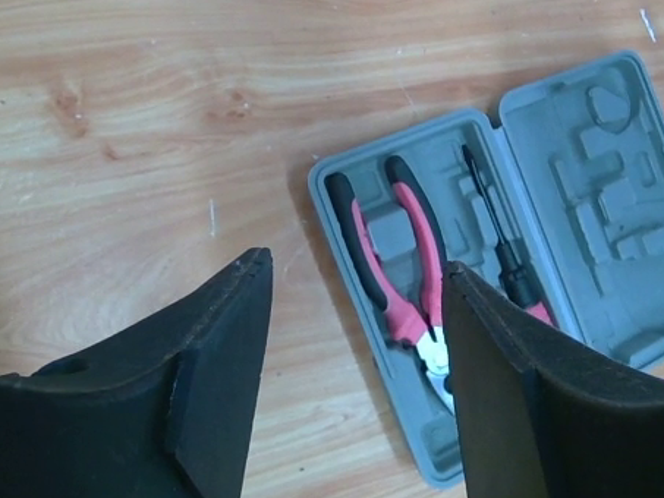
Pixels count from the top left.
Prompt: Which side of the pliers at pixel (412, 328) needs a block so the screwdriver at pixel (516, 279) can't slide sideways into it, right or left, from the camera's view?
Response: right

Prompt: An arrow in the image starts at the screwdriver at pixel (516, 279) and ends at the pliers at pixel (412, 328). Ignoring vertical movement, which way does it point, right or left?
Response: left

